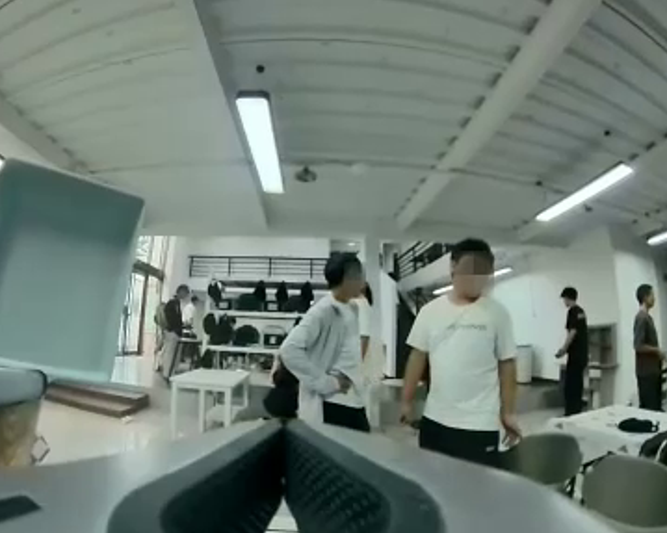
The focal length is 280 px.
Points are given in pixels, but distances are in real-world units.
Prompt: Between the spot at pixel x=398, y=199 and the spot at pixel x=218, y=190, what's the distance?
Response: Approx. 241 centimeters.

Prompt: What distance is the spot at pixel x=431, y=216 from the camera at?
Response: Approx. 434 centimeters.

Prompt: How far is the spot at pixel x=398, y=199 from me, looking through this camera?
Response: Approx. 381 centimeters.

